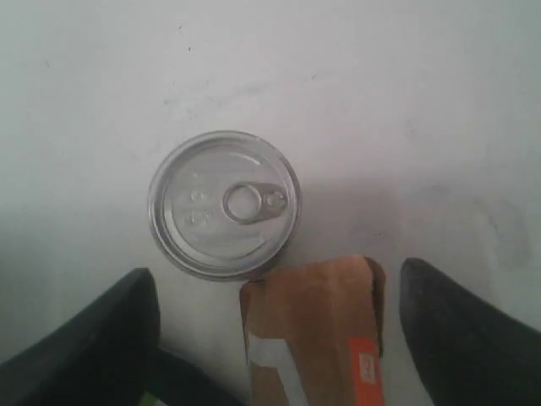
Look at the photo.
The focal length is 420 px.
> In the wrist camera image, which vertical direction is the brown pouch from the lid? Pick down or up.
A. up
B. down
B. down
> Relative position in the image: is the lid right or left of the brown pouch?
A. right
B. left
B. left
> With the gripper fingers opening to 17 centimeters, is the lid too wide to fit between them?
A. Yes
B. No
B. No
